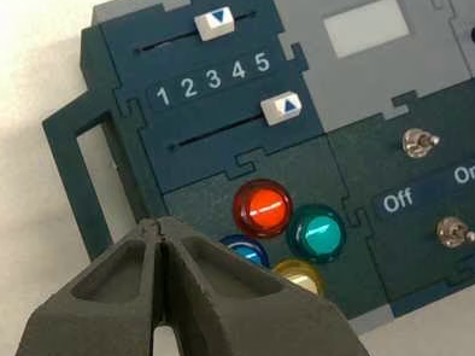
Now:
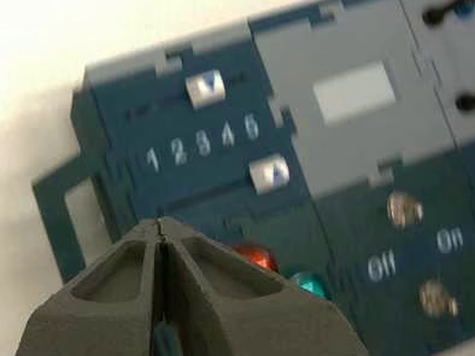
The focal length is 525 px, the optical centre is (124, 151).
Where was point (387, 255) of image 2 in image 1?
[403, 188]
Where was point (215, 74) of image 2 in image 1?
[224, 9]
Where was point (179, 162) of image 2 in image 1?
[189, 99]
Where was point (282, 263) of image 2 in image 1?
[296, 199]
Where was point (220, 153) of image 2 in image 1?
[230, 89]
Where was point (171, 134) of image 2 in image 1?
[181, 72]
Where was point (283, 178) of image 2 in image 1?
[296, 113]
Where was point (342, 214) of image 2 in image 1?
[357, 148]
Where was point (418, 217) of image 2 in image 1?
[435, 151]
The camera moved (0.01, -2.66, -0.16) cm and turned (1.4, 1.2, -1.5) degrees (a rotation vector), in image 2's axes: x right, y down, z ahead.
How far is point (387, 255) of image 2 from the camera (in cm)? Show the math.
In image 1: (403, 188)
Lens distortion: small
Corrected for the turn = (403, 188) rotated by (-1.4, -1.2, 1.5) degrees = (388, 208)
Shift in y = 208 − 255 = -47 px
Pixels from centre = 208 − 151 = 57 px
Depth = (focal length × move down − pixels from centre × move ahead) ÷ shift = (525 × (-2.66) − 57 × (-0.16)) ÷ (-47) = (-1396.5 − (-9.12)) ÷ (-47) = -1387.38 ÷ (-47) = 29.5 cm
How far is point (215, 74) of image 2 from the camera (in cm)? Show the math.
In image 1: (224, 9)
Lens distortion: small
Corrected for the turn = (224, 9) rotated by (-1.4, -1.2, 1.5) degrees = (216, 26)
Shift in y = 26 − 74 = -48 px
Pixels from centre = 26 − 151 = -125 px
Depth = (focal length × move down − pixels from centre × move ahead) ÷ shift = (525 × (-2.66) − (-125) × (-0.16)) ÷ (-48) = (-1396.5 − 20) ÷ (-48) = -1416.5 ÷ (-48) = 29.5 cm
